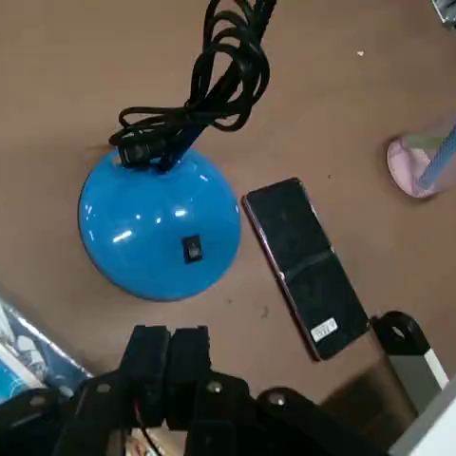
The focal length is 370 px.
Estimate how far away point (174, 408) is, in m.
0.11
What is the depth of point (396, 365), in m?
0.36
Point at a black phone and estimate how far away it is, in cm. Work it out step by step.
Pixel: (320, 294)
Edges: (266, 186), (345, 346)
Span in the image = √((345 − 266)² + (346 − 186)²) = 178 px
Actual span ≈ 16.8 cm
Distance = focal length × actual span ÷ span in the image = 370 × 16.8 ÷ 178 = 34.9 cm
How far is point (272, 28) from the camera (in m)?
0.44
